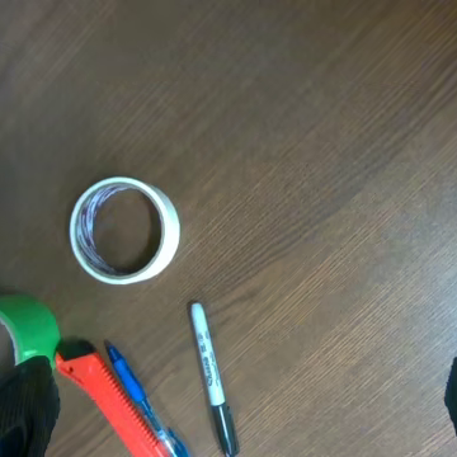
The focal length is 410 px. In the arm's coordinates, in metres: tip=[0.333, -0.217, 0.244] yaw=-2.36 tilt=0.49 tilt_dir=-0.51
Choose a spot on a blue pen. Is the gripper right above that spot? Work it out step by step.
Blue pen: pixel (133, 387)
Spot straight below the gripper: (300, 280)
Offset right in the image: about -0.144 m
Offset up in the image: about -0.095 m
Image right, in the arm's axes = (cos(yaw), sin(yaw)) = (cos(-2.36), sin(-2.36)) = (-0.710, -0.704)
Image up, in the arm's axes = (-sin(yaw), cos(yaw)) = (0.704, -0.710)
Move = offset right * image right + offset up * image up = -0.144 * (-0.710, -0.704) + (-0.095) * (0.704, -0.710) = (0.035, 0.169) m
New position = tip + move = (0.333, -0.217) + (0.035, 0.169) = (0.368, -0.048) m
Length of the move = sqrt(0.035^2 + 0.169^2) = 0.173 m
Lined up (within 0.02 m)? 0.173 >= 0.02, so no
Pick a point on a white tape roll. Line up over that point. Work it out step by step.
White tape roll: pixel (111, 185)
Spot straight below the gripper: (300, 280)
Offset right in the image: about -0.161 m
Offset up in the image: about 0.079 m
Image right, in the arm's axes = (cos(yaw), sin(yaw)) = (cos(-2.36), sin(-2.36)) = (-0.710, -0.704)
Image up, in the arm's axes = (-sin(yaw), cos(yaw)) = (0.704, -0.710)
Move = offset right * image right + offset up * image up = -0.161 * (-0.710, -0.704) + 0.079 * (0.704, -0.710) = (0.170, 0.057) m
New position = tip + move = (0.333, -0.217) + (0.170, 0.057) = (0.503, -0.160) m
Length of the move = sqrt(0.170^2 + 0.057^2) = 0.179 m
Lined up before the move (within 0.02 m)? 0.179 >= 0.02, so no
